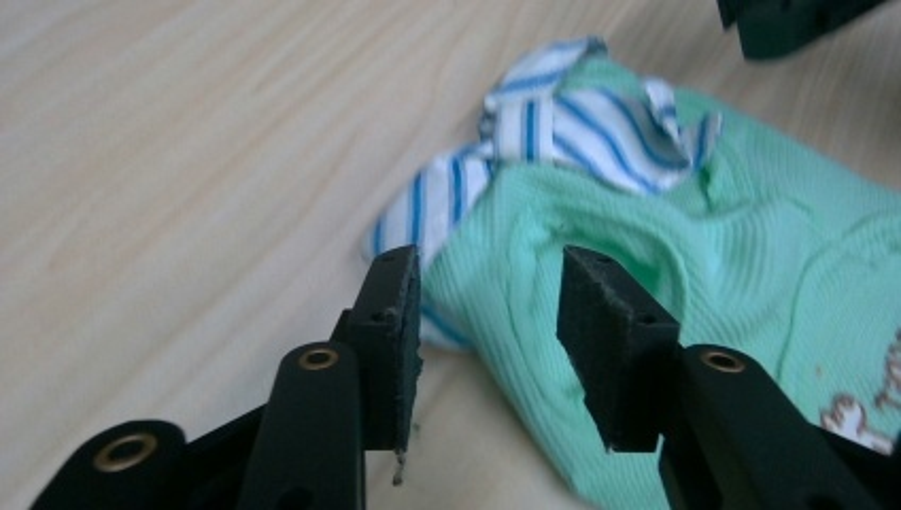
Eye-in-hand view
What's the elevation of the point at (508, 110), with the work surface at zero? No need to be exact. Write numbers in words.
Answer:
Twenty-seven millimetres.
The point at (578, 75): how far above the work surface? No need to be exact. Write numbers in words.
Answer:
Twenty-five millimetres.
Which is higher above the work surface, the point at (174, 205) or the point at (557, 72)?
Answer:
The point at (557, 72).
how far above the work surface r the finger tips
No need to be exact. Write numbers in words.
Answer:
Forty-nine millimetres.
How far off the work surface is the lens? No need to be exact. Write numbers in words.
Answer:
One hundred fifty-four millimetres.
